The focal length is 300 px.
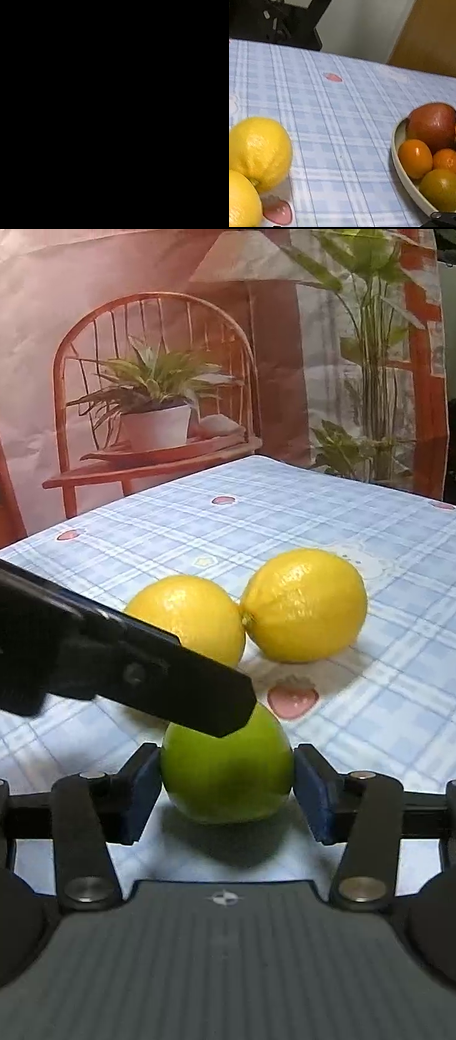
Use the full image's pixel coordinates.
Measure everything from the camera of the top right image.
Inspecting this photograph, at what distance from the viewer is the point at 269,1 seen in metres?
0.855

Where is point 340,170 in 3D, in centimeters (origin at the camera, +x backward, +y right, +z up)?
(-28.1, -0.2, -5.4)

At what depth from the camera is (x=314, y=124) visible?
0.327 m

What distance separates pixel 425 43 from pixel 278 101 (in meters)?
0.469

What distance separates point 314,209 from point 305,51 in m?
0.314

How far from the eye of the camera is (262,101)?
13.00 inches

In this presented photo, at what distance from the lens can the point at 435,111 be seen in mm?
318

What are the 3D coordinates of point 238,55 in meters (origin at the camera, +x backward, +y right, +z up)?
(-0.407, -0.146, 0.087)

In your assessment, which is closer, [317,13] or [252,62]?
[252,62]

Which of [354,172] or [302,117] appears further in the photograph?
[302,117]

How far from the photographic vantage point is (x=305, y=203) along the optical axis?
0.772 ft

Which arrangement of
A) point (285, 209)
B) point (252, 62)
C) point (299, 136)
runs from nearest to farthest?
point (285, 209)
point (299, 136)
point (252, 62)

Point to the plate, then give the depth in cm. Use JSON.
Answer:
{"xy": [403, 178], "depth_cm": 26.4}

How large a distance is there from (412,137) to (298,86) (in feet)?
0.514

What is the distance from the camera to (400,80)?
1.692 ft

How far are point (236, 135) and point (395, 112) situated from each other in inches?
10.04

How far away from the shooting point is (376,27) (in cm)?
132.6

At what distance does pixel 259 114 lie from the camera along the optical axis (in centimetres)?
31.0
